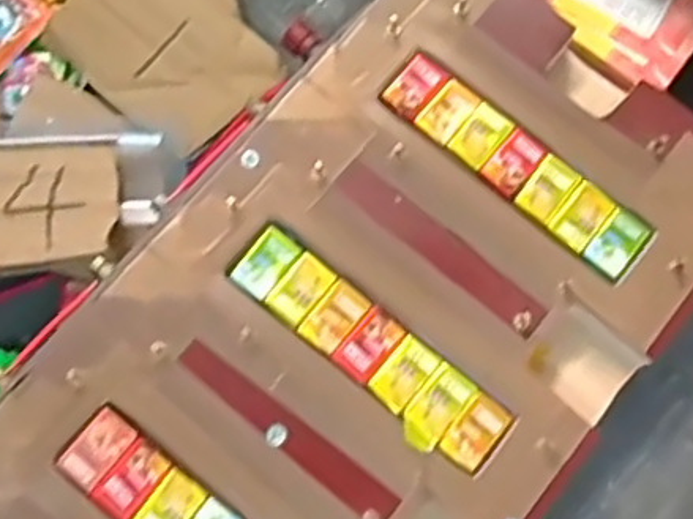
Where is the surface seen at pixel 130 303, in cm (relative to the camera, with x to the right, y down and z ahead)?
(-8.1, 1.6, 33.4)

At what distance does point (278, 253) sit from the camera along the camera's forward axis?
34.4 cm

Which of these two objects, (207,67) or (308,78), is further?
(207,67)

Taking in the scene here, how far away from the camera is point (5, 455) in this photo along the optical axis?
0.326m

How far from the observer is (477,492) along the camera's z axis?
0.323 metres

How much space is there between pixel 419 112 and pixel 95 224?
5.55 inches

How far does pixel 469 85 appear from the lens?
359 millimetres

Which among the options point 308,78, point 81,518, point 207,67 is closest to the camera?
point 81,518

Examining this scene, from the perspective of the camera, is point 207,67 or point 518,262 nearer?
point 518,262

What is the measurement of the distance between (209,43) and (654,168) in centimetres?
20.6

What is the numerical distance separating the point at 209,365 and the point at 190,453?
1.27 inches

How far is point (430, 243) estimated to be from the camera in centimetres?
34.5

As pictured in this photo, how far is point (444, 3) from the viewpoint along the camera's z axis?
0.368 metres

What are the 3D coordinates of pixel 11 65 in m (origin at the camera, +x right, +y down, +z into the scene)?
(-0.156, -0.091, 0.413)

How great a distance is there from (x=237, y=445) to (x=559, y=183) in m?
0.161

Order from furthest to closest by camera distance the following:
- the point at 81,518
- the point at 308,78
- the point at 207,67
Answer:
the point at 207,67 > the point at 308,78 > the point at 81,518

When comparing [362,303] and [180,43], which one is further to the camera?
[180,43]

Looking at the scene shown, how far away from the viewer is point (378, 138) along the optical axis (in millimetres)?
353

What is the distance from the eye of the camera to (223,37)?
407mm

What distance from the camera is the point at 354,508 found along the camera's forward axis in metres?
0.323

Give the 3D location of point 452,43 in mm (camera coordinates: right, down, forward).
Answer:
(45, -91, 364)

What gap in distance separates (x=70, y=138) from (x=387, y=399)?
0.180m

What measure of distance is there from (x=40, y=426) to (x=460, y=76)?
21.1 cm
